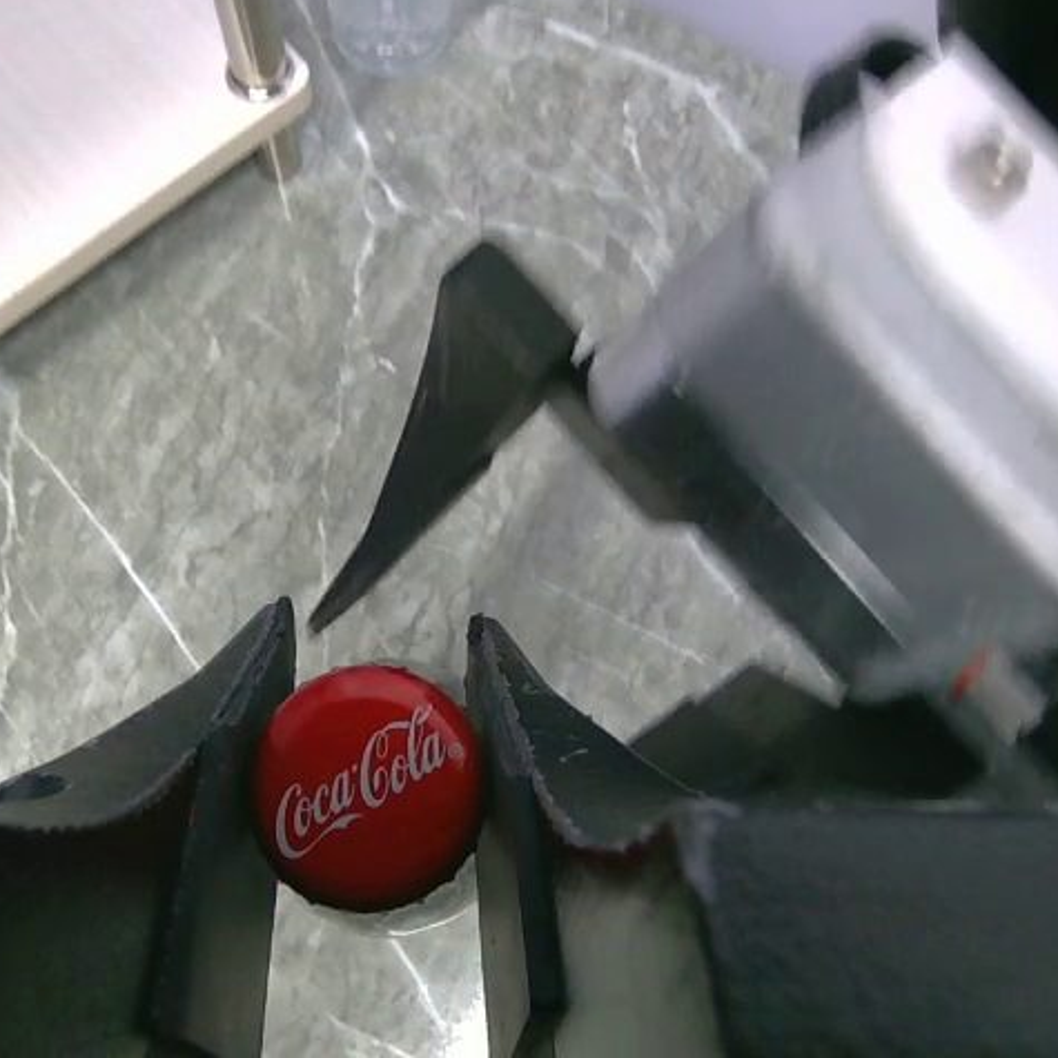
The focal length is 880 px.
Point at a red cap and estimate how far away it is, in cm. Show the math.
Position in the image: (368, 787)
Edges: (367, 664), (367, 909)
Span in pixels = 909 - 664 = 245 px
True span ~ 2.8 cm
Distance from the camera = focal length * true span / span in pixels = 880 * 2.8 / 245 = 10.1 cm
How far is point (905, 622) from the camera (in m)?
0.08
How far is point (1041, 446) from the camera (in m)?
0.06
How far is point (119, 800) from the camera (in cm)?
7.1
